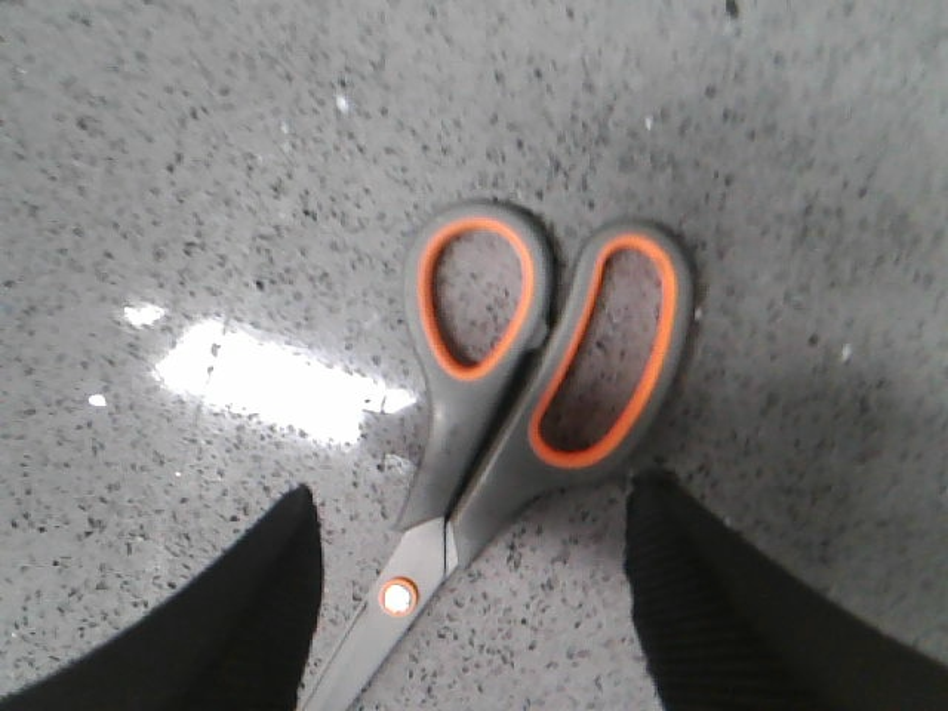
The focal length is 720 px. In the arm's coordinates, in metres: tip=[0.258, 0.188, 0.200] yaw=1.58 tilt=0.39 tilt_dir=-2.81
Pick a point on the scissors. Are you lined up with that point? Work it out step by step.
Scissors: pixel (489, 462)
Spot straight below the gripper: (518, 457)
Error right in the image ≈ -0.008 m
Error up in the image ≈ -0.001 m
Image right, in the arm's axes = (cos(yaw), sin(yaw)) = (cos(1.58), sin(1.58)) = (-0.009, 1.000)
Image up, in the arm's axes = (-sin(yaw), cos(yaw)) = (-1.000, -0.009)
Move = error right × image right + error up × image up = -0.008 × (-0.009, 1.000) + (-0.001) × (-1.000, -0.009) = (0.001, -0.008) m
Target = tip + move = (0.258, 0.188) + (0.001, -0.008) = (0.259, 0.180) m
Distance to move = √(0.001² + (-0.008)²) = 0.008 m
Lined up (within 0.02 m)? 0.008 < 0.02, so yes
